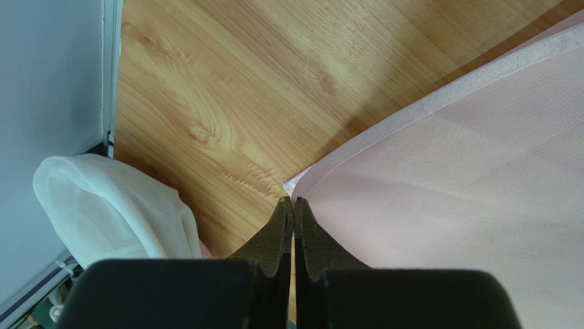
The table seen at (240, 82) lies at a distance from the napkin seen at (466, 178) of about 12.2cm.
The distance from the camera to the spot at (73, 18) is 21.1cm.
The distance from the white cloth seen at (117, 205) to the spot at (229, 63) is 13.0cm.
By my estimate, the white cloth seen at (117, 205) is 20.3cm from the camera.
The table seen at (240, 82) sits 15.8cm from the camera.
